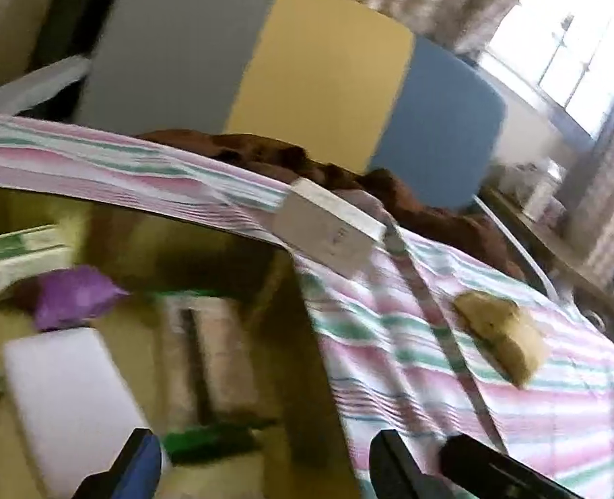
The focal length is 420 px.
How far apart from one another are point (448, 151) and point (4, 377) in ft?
3.804

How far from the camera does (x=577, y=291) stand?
1.299 meters

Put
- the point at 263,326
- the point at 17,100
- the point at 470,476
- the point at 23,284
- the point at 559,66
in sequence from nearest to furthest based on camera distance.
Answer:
the point at 470,476 → the point at 23,284 → the point at 263,326 → the point at 17,100 → the point at 559,66

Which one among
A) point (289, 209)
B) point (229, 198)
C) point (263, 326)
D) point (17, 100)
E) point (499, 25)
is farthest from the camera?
point (499, 25)

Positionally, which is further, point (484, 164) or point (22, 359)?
point (484, 164)

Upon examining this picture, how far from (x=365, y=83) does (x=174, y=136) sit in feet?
1.720

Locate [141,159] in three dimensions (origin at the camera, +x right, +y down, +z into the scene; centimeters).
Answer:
(-17.7, -10.4, 42.1)

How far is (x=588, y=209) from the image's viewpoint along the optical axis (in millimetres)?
1462

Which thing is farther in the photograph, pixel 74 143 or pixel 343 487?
pixel 74 143

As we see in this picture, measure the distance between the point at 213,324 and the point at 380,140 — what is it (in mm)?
924

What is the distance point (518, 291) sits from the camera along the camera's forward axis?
2.081 feet

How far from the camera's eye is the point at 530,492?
0.329ft

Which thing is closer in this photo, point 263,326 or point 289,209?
point 263,326

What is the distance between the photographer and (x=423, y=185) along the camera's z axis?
3.712 feet

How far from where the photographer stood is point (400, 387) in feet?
0.952

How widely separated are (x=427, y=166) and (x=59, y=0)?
1.101 meters

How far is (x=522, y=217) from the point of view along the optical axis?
1.326 m

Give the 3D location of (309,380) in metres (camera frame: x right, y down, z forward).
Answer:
(0.002, 0.068, 0.206)

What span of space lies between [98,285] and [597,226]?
5.992 ft

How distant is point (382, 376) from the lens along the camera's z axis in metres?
0.293

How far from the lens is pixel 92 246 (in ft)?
0.840

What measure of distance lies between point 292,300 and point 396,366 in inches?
4.51

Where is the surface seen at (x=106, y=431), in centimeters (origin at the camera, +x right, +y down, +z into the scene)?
(-8.8, 7.8, 15.3)
